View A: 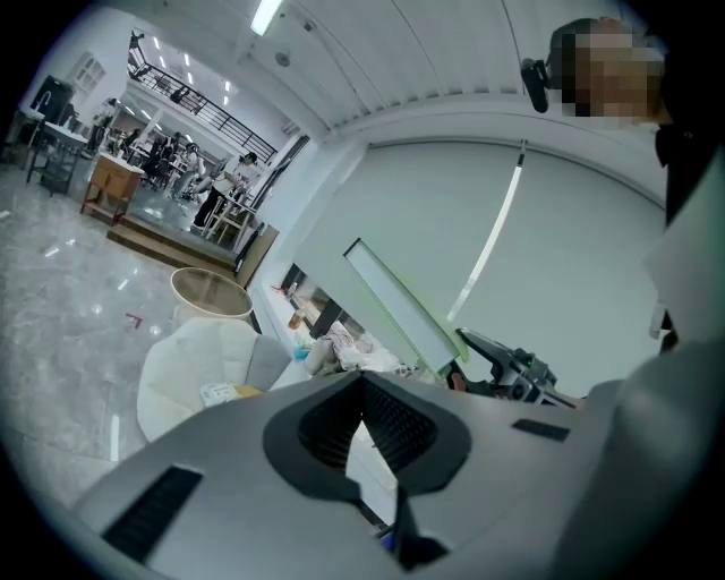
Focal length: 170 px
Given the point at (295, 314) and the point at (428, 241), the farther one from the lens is the point at (295, 314).
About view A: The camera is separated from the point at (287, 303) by 1.83 m.
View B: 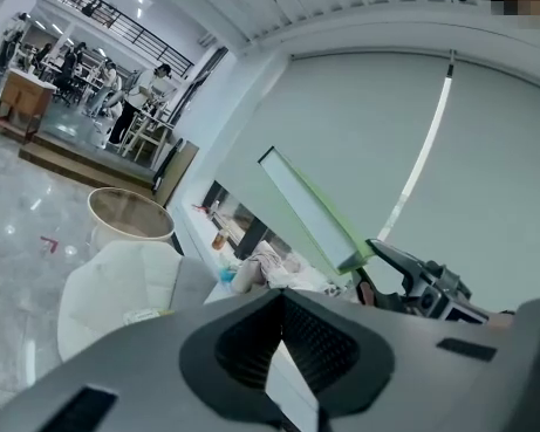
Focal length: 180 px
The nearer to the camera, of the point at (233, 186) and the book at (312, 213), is the book at (312, 213).
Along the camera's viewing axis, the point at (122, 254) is 0.74 m out.
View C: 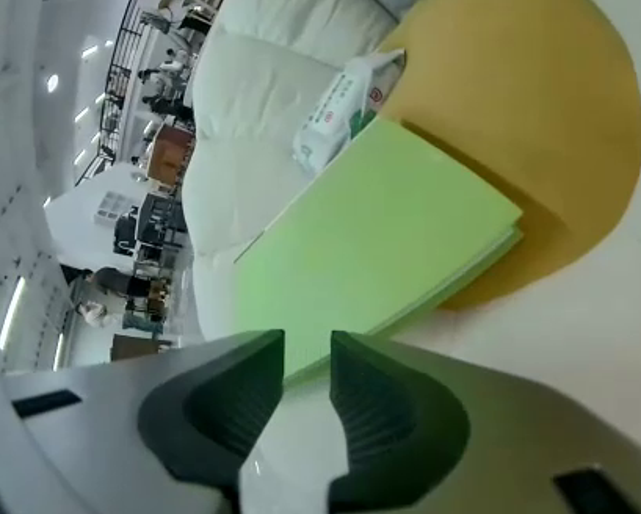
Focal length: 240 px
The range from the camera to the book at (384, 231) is 0.15 m.
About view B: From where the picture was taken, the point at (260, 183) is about 1.47 m away.
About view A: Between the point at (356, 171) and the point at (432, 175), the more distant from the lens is the point at (356, 171).
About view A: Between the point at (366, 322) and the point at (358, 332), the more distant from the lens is the point at (358, 332).
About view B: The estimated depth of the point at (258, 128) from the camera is 1.72 m.
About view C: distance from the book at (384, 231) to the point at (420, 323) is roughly 0.07 m
